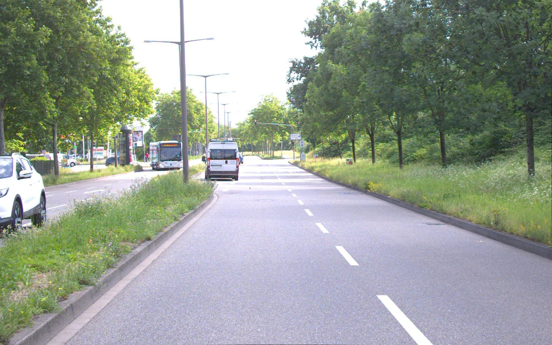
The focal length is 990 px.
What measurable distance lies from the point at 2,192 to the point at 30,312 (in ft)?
39.6

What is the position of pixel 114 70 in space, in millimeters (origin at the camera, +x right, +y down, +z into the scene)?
(-9897, -6049, 61107)

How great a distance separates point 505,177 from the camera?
32731 millimetres

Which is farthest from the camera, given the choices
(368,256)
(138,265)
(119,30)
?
(119,30)

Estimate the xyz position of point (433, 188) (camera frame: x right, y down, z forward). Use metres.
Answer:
(5.07, 0.62, 31.44)

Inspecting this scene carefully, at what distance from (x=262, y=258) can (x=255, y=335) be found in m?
6.25

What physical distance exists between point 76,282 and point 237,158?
52.9 meters

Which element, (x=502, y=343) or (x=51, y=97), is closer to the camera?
(x=502, y=343)

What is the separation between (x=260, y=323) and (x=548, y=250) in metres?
7.70

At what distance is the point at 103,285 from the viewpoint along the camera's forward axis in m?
10.6

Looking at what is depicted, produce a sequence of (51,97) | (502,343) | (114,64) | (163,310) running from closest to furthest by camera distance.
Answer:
1. (502,343)
2. (163,310)
3. (114,64)
4. (51,97)

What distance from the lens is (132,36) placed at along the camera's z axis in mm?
72102

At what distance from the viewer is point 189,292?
1112 cm

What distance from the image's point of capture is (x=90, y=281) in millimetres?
10323

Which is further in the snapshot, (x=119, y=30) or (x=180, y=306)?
(x=119, y=30)

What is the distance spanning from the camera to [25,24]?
5228 centimetres

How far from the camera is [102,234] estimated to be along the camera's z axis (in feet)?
48.3

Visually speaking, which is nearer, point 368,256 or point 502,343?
point 502,343

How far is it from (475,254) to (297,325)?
7077mm

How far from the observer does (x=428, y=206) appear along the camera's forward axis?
27.1 m

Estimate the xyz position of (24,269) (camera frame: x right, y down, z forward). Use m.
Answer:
(-2.54, 1.01, 9.99)

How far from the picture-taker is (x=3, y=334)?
7.13 meters

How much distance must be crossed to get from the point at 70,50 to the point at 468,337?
51564mm
